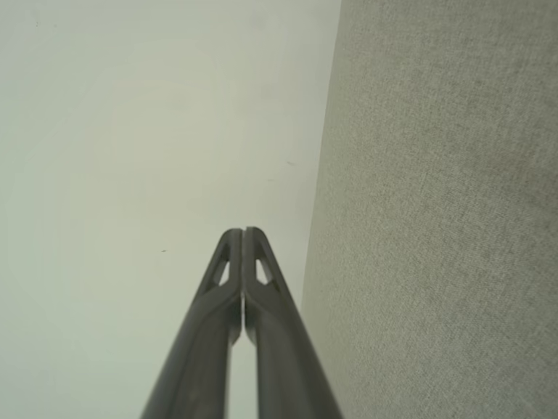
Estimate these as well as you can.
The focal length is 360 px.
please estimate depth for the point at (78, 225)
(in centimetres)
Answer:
56.3 cm.
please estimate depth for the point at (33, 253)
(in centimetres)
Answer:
56.5 cm.
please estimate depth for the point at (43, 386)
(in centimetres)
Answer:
63.6 cm.
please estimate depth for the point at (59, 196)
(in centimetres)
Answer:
54.4 cm.
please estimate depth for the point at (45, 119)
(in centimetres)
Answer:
50.8 cm.
